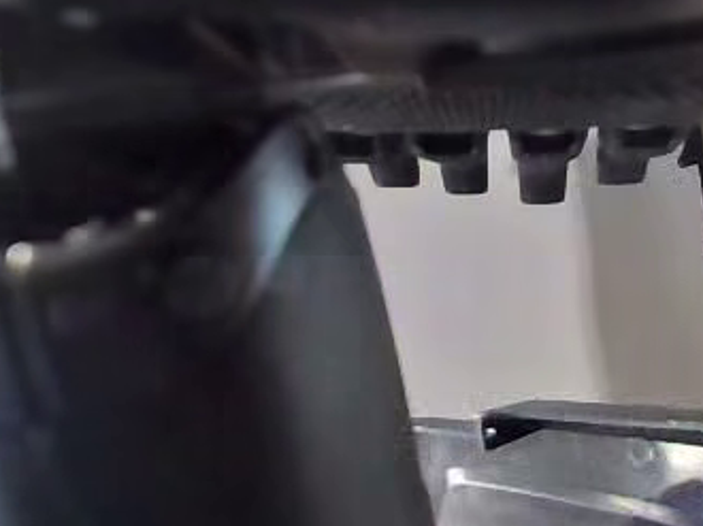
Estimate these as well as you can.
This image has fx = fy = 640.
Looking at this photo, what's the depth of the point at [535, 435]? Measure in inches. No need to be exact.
The point at [535, 435] sits about 8 in away.

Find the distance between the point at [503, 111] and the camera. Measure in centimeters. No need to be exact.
Depth: 7 cm.

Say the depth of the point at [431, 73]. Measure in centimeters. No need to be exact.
Roughly 6 cm.

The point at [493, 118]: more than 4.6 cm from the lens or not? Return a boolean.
true

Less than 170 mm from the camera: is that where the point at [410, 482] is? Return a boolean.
true

